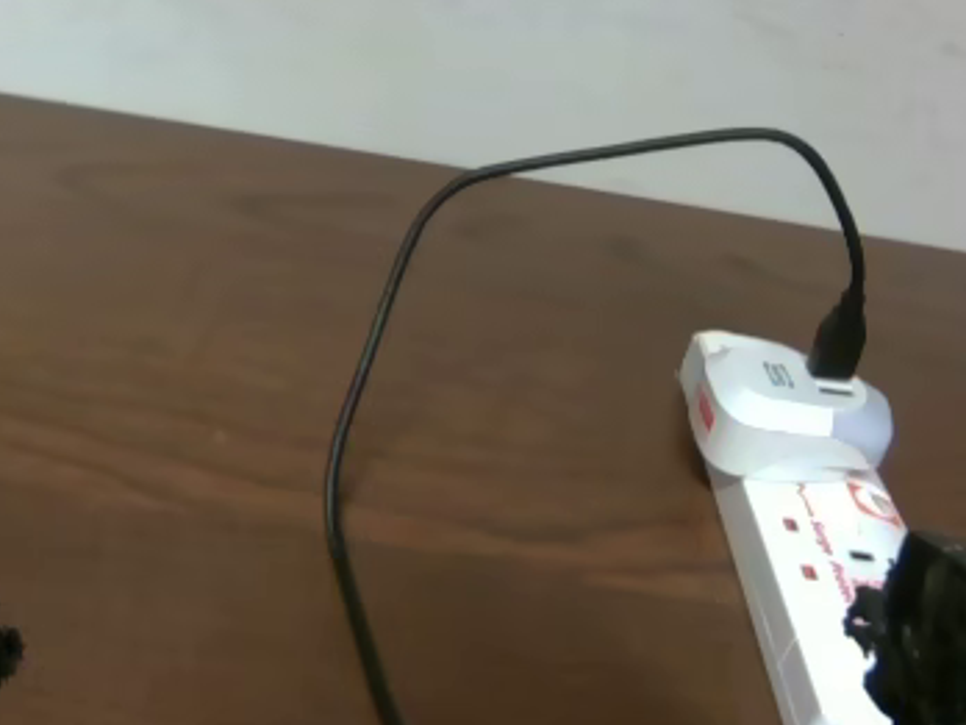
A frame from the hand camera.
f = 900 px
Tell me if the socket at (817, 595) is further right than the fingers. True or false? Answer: True.
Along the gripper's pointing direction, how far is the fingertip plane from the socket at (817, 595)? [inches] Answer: 6.4
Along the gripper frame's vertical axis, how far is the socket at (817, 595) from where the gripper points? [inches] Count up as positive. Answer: -5.7
